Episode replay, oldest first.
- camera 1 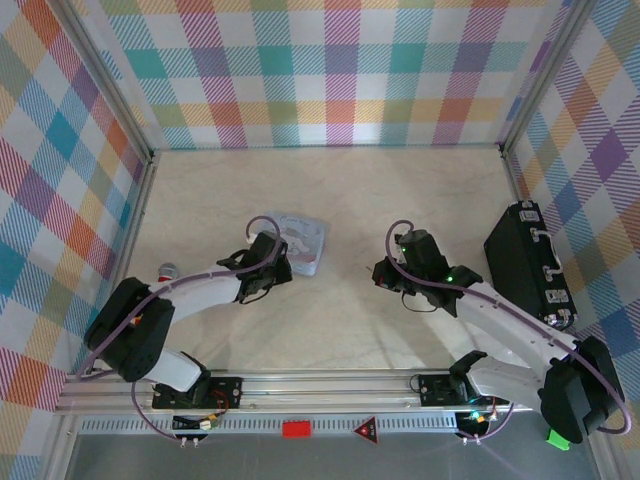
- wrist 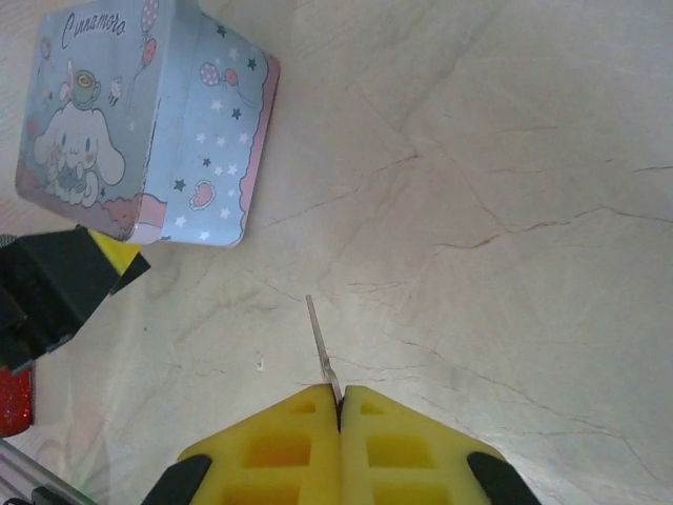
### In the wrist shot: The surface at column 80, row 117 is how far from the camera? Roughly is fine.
24 cm

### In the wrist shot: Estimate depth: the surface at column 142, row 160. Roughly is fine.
20 cm

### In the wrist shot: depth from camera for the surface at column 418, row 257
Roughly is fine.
20 cm

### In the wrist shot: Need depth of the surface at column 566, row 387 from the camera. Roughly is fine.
16 cm

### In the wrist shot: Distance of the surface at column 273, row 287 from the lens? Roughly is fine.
26 cm

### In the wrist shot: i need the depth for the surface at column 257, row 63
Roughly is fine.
24 cm

